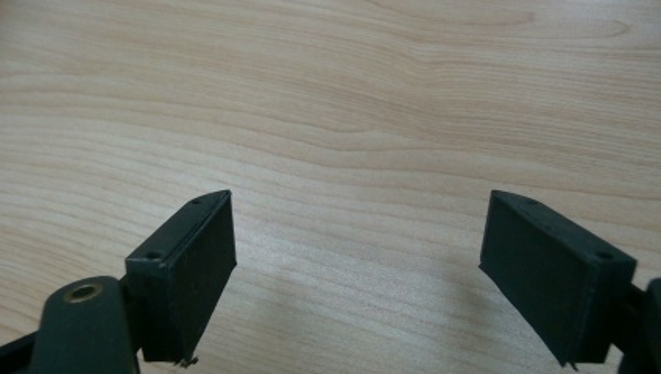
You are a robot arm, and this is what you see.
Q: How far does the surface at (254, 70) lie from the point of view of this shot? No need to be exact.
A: About 18 centimeters
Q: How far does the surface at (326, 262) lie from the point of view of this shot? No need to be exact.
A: About 12 centimeters
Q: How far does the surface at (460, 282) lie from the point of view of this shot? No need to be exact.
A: About 11 centimeters
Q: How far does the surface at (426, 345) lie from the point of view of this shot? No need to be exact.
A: About 11 centimeters
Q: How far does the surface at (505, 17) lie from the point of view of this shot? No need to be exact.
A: About 18 centimeters
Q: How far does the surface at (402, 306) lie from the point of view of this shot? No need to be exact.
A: About 11 centimeters
